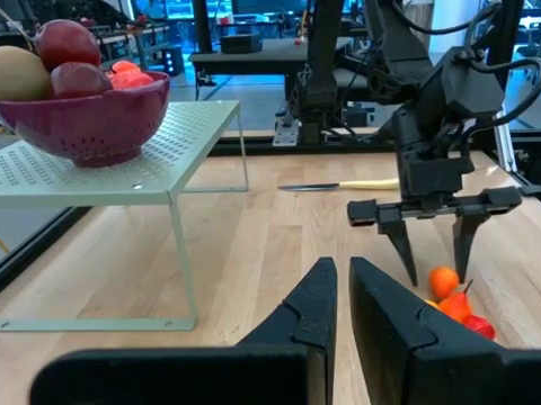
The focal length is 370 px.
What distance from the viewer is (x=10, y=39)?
160.77 inches

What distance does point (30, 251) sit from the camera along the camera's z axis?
49.7 cm

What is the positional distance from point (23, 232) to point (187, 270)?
2.391 metres

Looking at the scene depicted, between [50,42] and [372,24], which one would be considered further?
[372,24]

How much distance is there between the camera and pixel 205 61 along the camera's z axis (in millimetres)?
1240

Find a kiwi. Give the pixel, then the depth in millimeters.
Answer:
[11, 72], 307 millimeters

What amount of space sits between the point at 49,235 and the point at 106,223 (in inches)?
2.89

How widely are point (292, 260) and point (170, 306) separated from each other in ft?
0.490

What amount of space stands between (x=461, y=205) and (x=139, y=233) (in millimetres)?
427

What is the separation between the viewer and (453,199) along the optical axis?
0.376 metres

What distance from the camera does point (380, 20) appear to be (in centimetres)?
42.1

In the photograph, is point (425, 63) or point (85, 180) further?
point (425, 63)

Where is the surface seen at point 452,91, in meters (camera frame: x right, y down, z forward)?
(0.167, -0.102, 0.319)

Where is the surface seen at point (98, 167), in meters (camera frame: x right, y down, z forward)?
(-0.160, -0.033, 0.358)

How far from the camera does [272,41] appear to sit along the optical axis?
4.625ft

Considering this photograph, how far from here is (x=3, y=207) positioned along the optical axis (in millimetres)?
322

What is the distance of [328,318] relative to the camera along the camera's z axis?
0.222ft

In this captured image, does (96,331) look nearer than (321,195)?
Yes
